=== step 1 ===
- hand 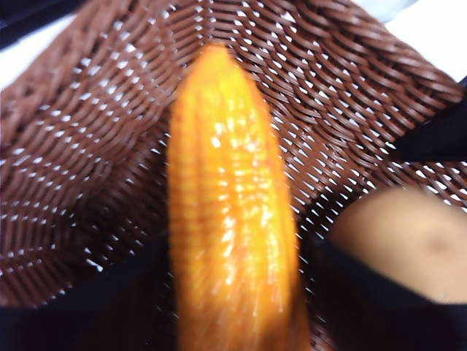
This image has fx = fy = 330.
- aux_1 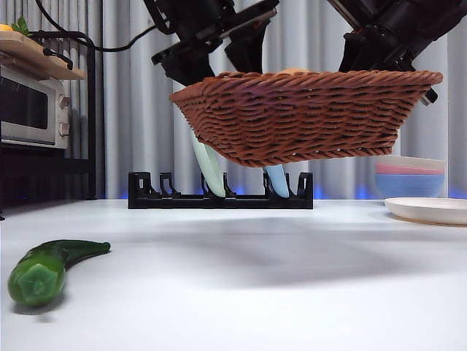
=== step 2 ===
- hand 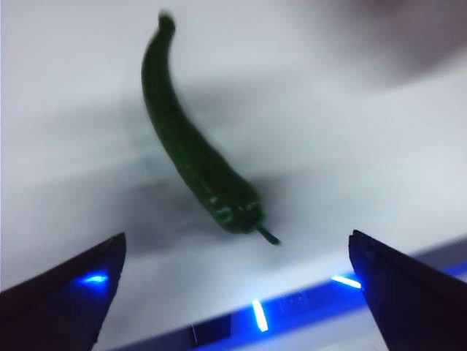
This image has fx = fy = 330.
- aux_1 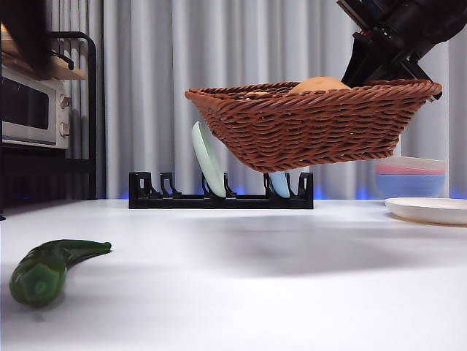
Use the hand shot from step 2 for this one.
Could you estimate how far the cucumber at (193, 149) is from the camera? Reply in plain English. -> Around 0.201 m.
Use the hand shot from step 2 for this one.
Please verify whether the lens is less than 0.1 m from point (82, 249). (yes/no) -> no
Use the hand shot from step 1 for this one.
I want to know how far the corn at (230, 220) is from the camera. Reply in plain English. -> The depth is 0.099 m.
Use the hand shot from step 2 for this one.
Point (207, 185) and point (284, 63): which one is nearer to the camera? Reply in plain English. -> That would be point (207, 185).
